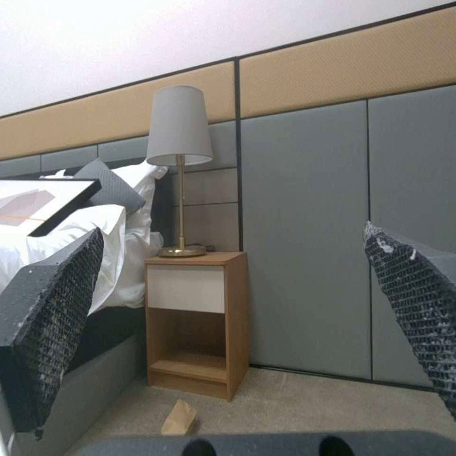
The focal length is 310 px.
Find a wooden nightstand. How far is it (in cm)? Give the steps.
Location: (182, 365)
Endpoints: (146, 328), (248, 325)
Size in the image = √((248 − 146)² + (328 − 325)²) = 102 px
Physical size ≈ 47.4 cm
Distance from the camera = focal length × physical size ÷ size in the image = 310 × 47.4 ÷ 102 = 144.1 cm
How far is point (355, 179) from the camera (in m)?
1.353
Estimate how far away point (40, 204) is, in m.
1.178
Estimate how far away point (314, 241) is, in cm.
141.7
